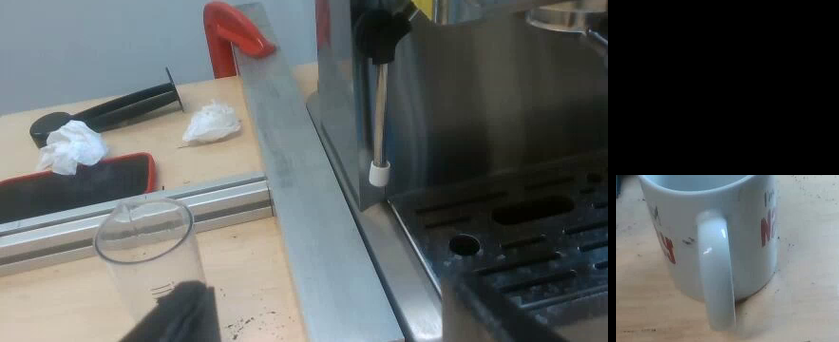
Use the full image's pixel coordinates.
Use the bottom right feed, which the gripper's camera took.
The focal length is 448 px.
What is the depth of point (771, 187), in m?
0.26
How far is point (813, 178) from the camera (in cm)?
37.3
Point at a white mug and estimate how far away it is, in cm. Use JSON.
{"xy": [704, 211], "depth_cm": 24.2}
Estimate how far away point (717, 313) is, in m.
0.24
